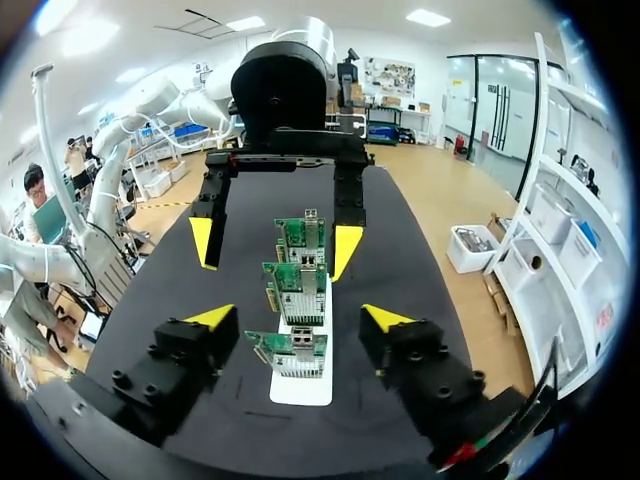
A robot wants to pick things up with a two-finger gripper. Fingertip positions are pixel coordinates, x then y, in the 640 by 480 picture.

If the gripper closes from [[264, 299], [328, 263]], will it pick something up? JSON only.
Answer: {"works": true}

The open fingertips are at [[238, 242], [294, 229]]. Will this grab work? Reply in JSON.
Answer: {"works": false, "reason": "misses"}

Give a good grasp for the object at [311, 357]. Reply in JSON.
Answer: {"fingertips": [[255, 281], [338, 282]]}

